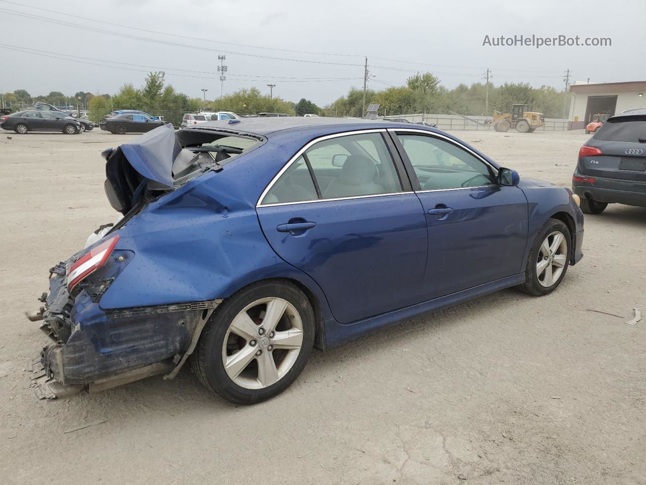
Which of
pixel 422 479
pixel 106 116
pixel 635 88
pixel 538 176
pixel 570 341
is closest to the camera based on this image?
pixel 422 479

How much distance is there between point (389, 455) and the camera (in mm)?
2611

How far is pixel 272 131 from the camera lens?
340 centimetres

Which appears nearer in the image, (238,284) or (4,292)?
(238,284)

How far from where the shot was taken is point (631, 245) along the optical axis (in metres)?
6.71

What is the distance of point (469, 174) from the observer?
4.18 metres

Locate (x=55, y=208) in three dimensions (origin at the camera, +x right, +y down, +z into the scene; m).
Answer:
(-4.24, -0.53, 8.25)

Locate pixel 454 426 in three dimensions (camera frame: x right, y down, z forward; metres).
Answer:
(0.72, 1.01, 2.86)

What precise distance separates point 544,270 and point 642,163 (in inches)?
140

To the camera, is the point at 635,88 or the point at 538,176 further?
the point at 635,88

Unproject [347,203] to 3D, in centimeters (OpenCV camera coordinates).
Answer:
(16, -25, 334)

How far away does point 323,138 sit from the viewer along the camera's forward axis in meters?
3.42

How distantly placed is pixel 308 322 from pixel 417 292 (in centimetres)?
94

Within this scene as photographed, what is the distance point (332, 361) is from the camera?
361 centimetres

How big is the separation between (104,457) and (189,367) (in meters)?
0.99

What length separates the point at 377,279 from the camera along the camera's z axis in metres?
3.43

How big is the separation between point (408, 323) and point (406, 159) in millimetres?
1359

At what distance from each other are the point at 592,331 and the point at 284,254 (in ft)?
8.80

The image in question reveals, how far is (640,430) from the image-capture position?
2.84 metres

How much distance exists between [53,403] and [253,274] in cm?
143

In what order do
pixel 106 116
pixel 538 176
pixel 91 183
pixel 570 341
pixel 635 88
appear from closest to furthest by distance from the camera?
pixel 570 341
pixel 91 183
pixel 538 176
pixel 106 116
pixel 635 88

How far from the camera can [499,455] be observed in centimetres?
263

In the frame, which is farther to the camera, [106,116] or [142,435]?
[106,116]
